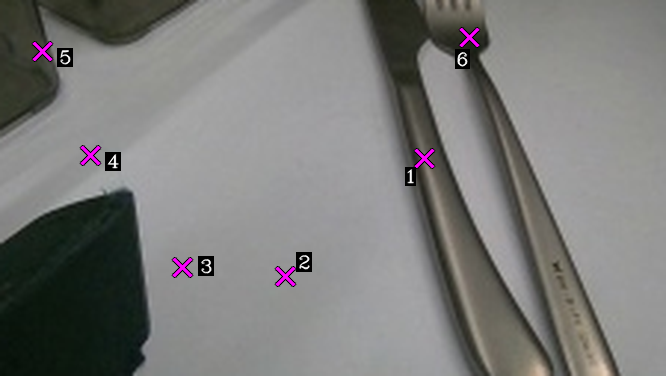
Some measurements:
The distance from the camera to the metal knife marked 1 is 19.4 centimeters.
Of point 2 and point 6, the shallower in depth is point 2.
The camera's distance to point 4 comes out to 19.6 centimeters.
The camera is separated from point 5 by 19.6 centimeters.
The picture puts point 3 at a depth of 17.2 centimeters.
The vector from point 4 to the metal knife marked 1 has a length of 9.9 centimeters.
